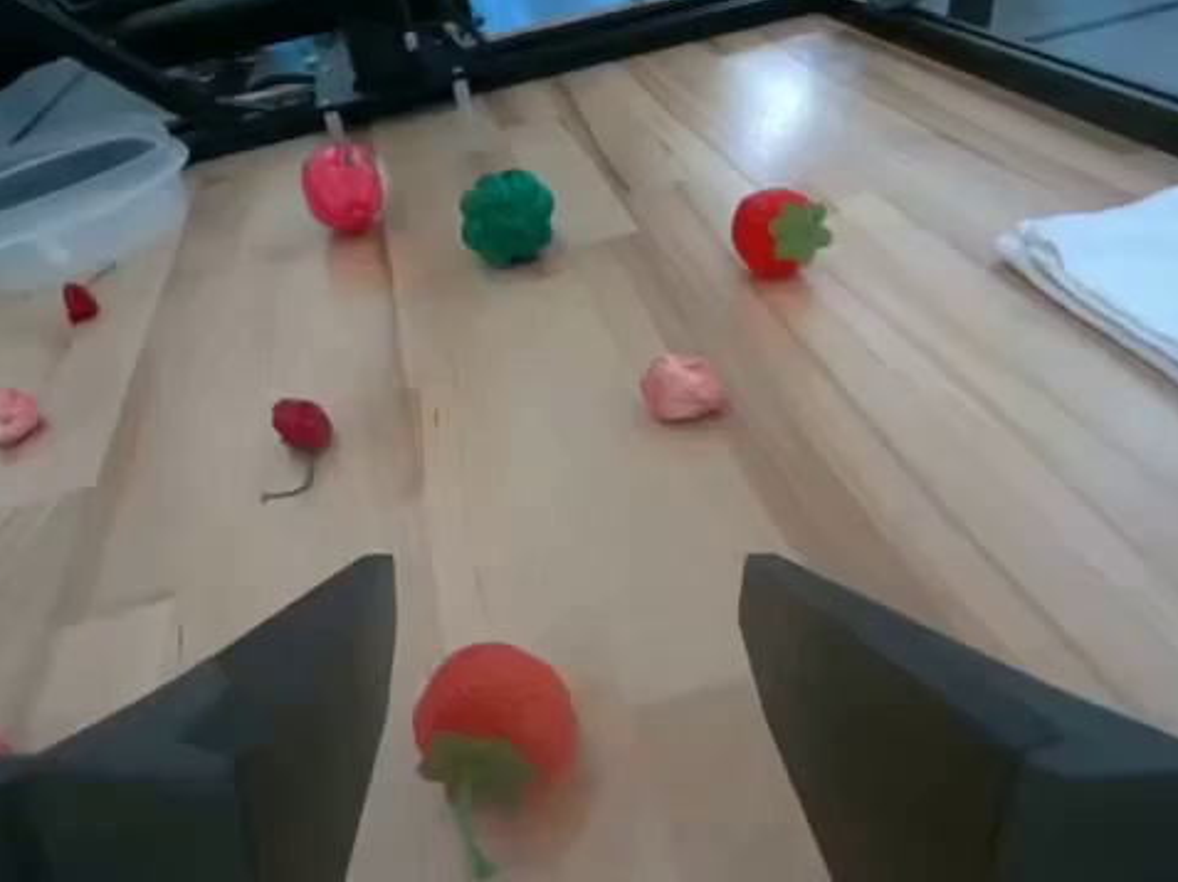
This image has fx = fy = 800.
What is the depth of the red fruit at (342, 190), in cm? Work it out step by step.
Physical span ≈ 5.0 cm
Edges: (342, 144), (342, 231)
Span in the image = 231 − 144 = 87 px
Distance from the camera = focal length × physical span / span in the image = 800 × 5.0 / 87 = 46.0 cm
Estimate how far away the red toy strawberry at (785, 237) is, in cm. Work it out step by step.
Physical span ≈ 3.8 cm
Edges: (747, 199), (808, 260)
Span in the image = √((808 − 747)² + (260 − 199)²) = 86 px
Distance from the camera = focal length × physical span / span in the image = 800 × 3.8 / 86 = 35.3 cm
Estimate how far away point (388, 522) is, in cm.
28.9
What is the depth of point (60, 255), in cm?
50.9
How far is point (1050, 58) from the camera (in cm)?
46.4
